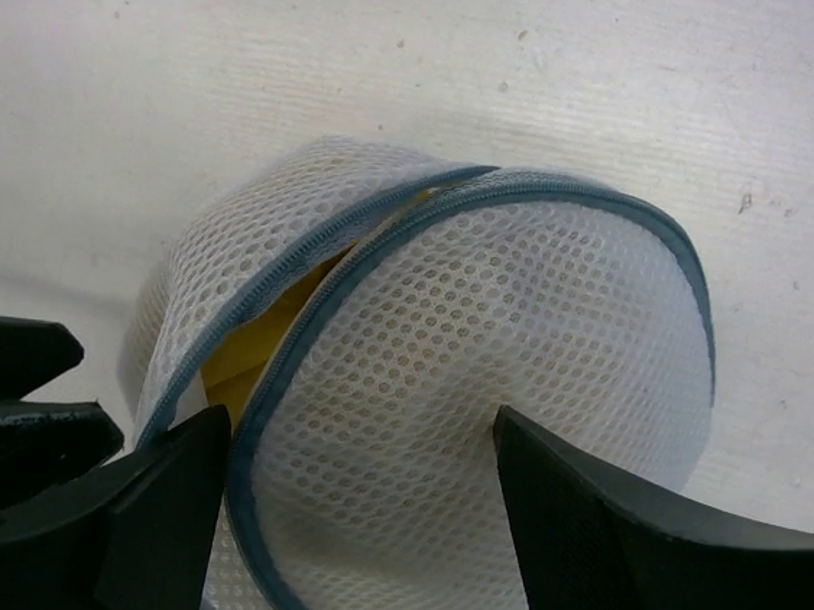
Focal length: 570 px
* **the zipper at <298, 334> horizontal side vs hand:** left
